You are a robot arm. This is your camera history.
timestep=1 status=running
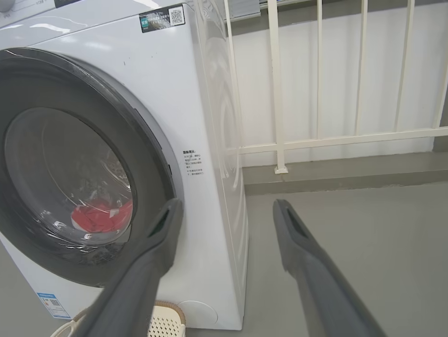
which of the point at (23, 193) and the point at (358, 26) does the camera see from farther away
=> point at (358, 26)
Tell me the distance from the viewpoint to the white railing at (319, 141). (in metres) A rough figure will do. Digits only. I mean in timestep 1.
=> 1.2
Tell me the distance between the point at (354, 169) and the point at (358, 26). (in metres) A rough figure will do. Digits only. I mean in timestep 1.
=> 0.7
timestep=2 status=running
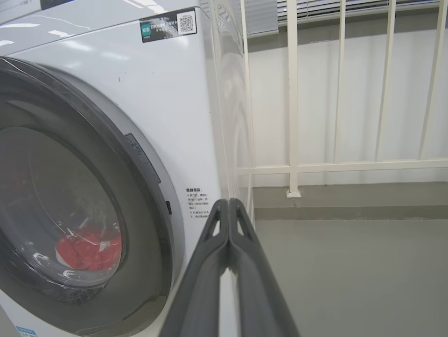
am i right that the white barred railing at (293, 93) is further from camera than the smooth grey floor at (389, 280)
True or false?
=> true
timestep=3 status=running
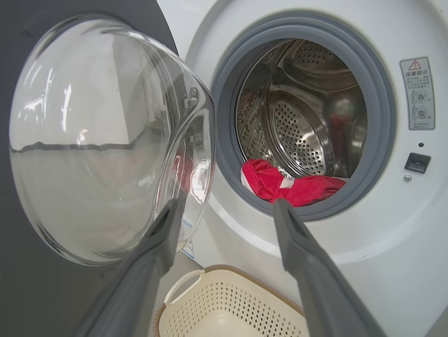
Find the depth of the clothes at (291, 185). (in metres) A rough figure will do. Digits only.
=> 0.5
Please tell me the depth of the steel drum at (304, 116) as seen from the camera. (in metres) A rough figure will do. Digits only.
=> 0.7
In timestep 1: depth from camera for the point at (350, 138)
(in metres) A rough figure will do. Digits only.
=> 1.2
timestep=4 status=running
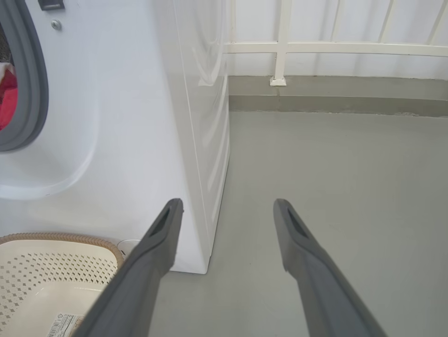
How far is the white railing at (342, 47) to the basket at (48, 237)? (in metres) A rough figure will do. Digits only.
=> 1.2
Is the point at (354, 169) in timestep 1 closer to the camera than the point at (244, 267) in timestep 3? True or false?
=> false
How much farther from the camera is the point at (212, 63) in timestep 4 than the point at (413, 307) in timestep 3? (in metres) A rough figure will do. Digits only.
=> 0.1
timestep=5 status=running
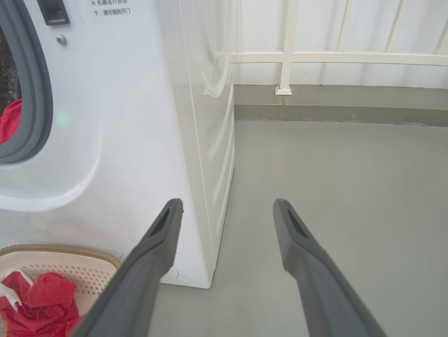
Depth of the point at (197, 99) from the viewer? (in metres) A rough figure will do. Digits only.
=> 0.3
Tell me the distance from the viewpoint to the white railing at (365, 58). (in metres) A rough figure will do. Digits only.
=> 1.0
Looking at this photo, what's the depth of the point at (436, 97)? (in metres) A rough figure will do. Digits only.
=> 1.0
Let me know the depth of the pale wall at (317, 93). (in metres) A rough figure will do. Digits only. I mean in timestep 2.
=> 1.2
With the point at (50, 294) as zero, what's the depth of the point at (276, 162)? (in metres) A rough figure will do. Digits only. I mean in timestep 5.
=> 0.4
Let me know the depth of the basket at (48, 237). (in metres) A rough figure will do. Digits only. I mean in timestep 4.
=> 0.4
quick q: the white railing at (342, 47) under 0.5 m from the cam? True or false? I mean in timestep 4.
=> false
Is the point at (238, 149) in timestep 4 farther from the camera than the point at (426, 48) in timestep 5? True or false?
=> false
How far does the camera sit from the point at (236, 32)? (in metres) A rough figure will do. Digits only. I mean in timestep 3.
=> 0.4
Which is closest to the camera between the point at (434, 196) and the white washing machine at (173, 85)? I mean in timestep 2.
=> white washing machine at (173, 85)
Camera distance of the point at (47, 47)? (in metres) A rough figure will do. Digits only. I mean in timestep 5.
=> 0.2
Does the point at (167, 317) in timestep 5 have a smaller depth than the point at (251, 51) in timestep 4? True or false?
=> true
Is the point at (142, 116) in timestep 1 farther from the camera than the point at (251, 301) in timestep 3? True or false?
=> false
